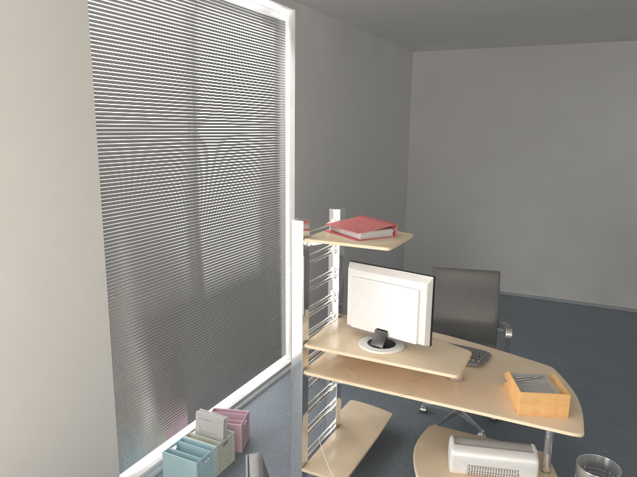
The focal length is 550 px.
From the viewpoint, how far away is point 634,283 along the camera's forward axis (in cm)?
631

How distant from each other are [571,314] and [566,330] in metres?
0.57

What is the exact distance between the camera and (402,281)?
2.86m

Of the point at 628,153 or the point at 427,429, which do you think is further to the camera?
the point at 628,153

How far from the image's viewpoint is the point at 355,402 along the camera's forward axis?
12.8ft

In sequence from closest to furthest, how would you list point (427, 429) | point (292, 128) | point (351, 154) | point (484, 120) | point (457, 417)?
point (427, 429) → point (457, 417) → point (292, 128) → point (351, 154) → point (484, 120)

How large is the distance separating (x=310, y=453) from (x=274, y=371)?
1.32m

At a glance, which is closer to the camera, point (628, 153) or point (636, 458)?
point (636, 458)

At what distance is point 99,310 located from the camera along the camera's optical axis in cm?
280

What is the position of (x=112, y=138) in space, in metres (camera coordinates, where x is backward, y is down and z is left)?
(-2.85, -0.52, 1.06)

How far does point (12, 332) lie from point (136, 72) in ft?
4.79

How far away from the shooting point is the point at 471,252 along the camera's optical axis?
708cm

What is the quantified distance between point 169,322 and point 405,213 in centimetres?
454

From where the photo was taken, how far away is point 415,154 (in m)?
7.18

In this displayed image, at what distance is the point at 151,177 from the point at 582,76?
5173mm

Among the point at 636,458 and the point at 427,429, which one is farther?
the point at 636,458

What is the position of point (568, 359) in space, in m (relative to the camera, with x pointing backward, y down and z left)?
(-5.01, 1.10, -2.27)

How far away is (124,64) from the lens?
287 cm

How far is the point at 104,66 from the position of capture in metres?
2.76

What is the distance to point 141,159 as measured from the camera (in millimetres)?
3051

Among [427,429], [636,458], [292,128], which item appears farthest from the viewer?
[292,128]

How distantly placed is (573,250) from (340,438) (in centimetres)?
437

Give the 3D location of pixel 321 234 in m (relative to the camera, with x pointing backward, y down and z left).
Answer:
(-2.98, -0.02, -0.02)
